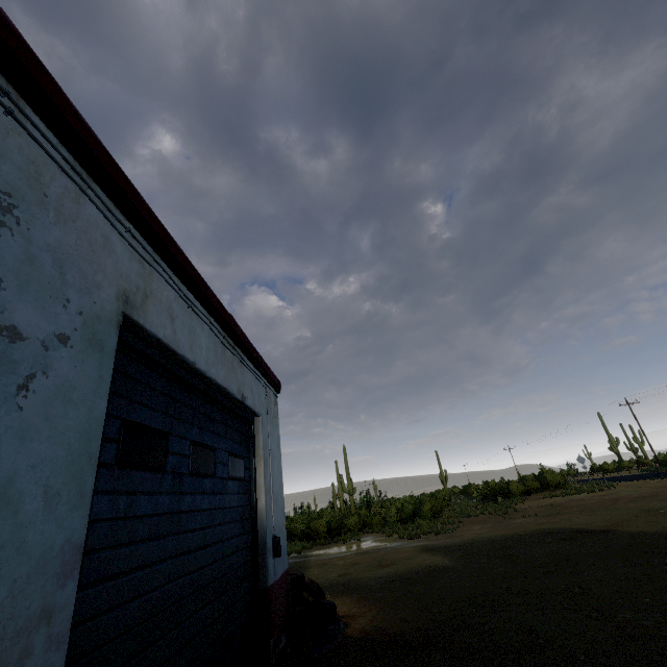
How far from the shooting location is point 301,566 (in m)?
13.8

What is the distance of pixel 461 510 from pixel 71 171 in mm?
30903

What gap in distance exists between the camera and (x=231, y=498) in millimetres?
4285

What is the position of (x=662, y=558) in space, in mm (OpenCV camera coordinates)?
(6882, 4701, 6980)

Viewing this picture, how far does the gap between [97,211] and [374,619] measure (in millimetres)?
7081

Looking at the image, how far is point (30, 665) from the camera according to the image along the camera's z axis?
55.9 inches

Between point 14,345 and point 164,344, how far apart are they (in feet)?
4.45

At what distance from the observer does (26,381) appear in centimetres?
161

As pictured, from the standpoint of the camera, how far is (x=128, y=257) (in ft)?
8.53

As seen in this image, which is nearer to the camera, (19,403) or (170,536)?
(19,403)

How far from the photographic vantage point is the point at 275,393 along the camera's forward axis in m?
7.09

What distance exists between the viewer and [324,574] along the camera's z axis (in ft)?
36.6

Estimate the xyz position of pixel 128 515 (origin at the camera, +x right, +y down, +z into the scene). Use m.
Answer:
(-1.47, 1.30, 2.39)

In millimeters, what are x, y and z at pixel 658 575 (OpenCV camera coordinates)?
(5848, 4365, 6008)

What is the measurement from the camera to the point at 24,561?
4.80ft

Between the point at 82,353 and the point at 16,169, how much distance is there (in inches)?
40.1

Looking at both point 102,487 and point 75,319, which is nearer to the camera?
point 75,319

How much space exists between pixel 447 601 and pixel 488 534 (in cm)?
987

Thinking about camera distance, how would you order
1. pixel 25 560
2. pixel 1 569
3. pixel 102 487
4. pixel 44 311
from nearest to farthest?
pixel 1 569 → pixel 25 560 → pixel 44 311 → pixel 102 487

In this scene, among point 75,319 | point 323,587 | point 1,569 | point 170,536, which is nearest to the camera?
point 1,569

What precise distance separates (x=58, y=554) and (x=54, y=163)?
2.16 meters

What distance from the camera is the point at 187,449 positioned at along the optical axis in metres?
3.35

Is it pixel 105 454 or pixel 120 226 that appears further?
pixel 120 226
